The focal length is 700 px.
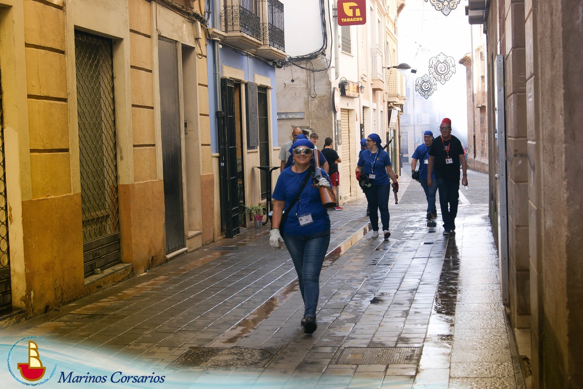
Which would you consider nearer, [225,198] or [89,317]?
[89,317]

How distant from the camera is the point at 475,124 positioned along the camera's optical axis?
49.2 m

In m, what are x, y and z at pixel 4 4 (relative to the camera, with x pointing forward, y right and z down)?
(6.71, -2.73, -1.81)

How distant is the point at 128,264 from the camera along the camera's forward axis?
930cm

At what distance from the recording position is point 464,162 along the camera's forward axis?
1238cm

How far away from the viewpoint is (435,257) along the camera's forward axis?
9953mm

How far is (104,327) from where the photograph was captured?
21.5ft

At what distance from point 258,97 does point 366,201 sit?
351 inches

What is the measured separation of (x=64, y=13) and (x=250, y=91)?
24.7 feet

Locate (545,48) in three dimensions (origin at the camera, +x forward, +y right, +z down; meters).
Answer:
(3.60, 1.30, -0.75)

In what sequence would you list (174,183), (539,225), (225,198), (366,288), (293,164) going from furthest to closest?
1. (225,198)
2. (174,183)
3. (366,288)
4. (293,164)
5. (539,225)

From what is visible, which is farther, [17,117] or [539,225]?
[17,117]

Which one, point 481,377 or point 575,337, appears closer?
point 575,337

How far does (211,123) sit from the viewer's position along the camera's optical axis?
42.4 feet

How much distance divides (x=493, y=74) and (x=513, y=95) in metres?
6.05

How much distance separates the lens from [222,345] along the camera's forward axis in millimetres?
5777

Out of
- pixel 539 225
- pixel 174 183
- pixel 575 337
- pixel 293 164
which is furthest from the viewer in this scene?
pixel 174 183

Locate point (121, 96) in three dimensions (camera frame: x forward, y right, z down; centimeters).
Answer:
(937, -225, -130)

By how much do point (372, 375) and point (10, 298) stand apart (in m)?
3.92

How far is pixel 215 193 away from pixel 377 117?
69.8 ft

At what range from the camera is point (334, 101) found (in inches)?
845

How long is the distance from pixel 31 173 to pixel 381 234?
7.19 meters

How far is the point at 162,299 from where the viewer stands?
7.79m
